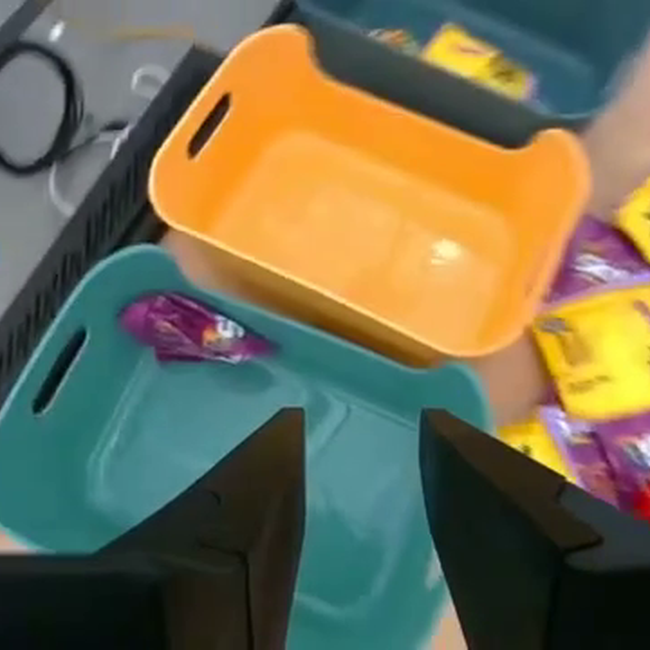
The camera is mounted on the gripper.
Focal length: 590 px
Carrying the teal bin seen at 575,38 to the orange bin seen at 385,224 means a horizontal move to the left in the frame.
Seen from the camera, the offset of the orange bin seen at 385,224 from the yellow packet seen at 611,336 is 4.8 in to the left, 2.8 in up and 1.8 in forward.
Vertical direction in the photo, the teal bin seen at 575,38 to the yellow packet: down.
